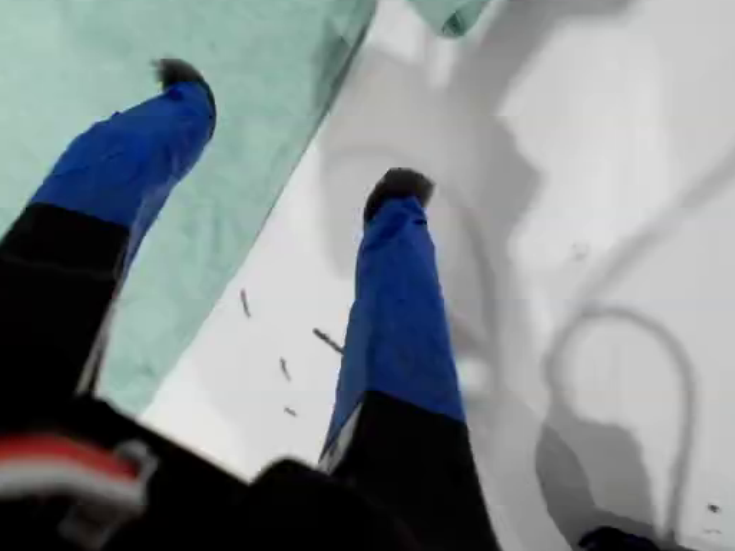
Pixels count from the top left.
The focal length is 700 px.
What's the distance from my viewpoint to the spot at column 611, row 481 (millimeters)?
Maybe 259 millimeters.

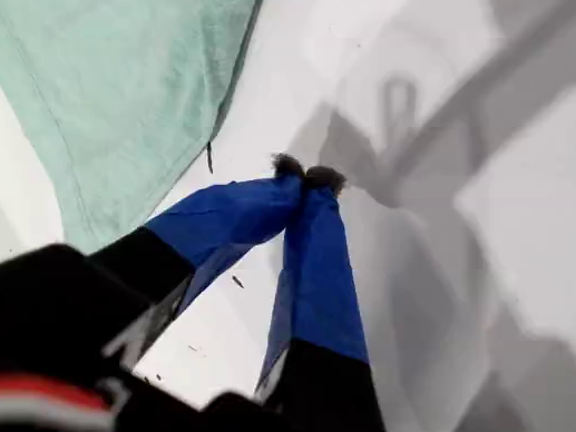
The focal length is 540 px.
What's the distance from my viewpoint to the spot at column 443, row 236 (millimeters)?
Maybe 159 millimeters.

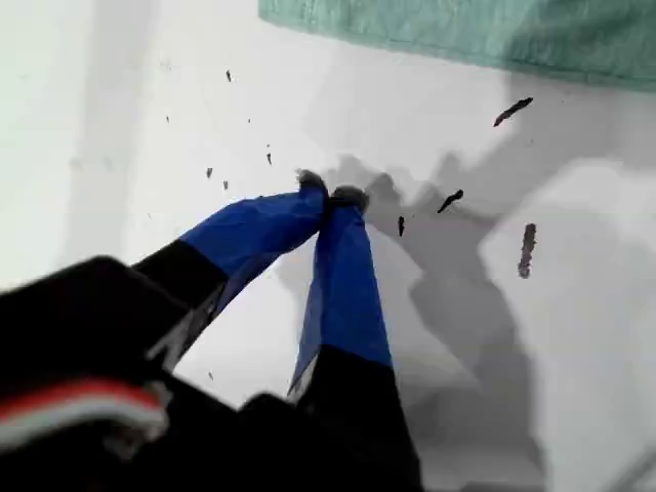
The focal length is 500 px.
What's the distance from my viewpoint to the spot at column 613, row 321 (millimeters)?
Maybe 149 millimeters.

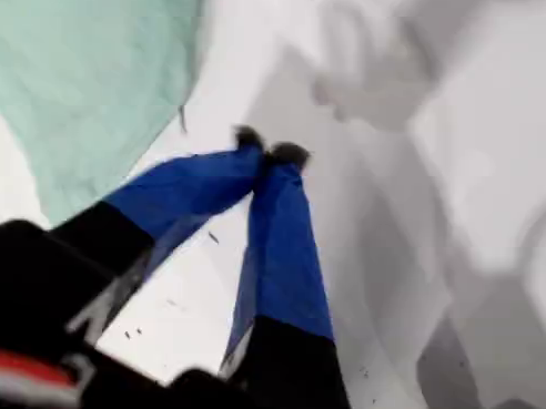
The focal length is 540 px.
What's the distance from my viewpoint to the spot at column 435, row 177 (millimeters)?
Maybe 166 millimeters.

